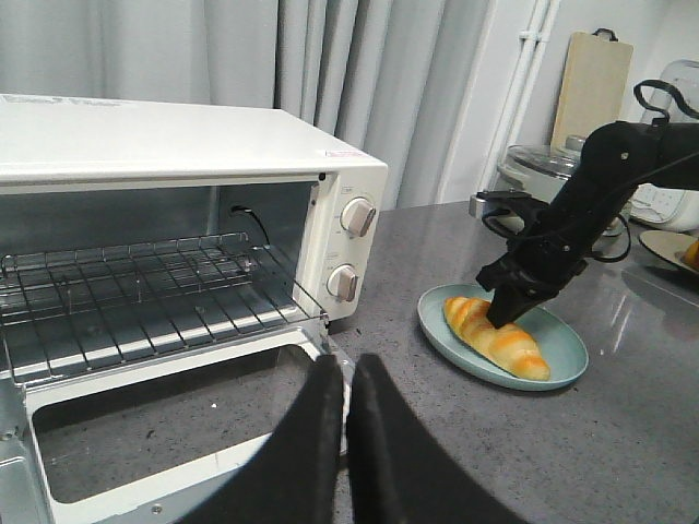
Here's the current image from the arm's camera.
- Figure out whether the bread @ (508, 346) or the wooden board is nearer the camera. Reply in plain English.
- Of the wooden board and the bread @ (508, 346), nearest the camera position is the bread.
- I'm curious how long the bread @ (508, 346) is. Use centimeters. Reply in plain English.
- Lengthwise, the bread @ (508, 346) comes in at around 14.6 centimeters.
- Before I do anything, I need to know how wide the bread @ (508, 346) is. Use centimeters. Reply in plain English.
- The bread @ (508, 346) is approximately 4.7 centimeters in width.
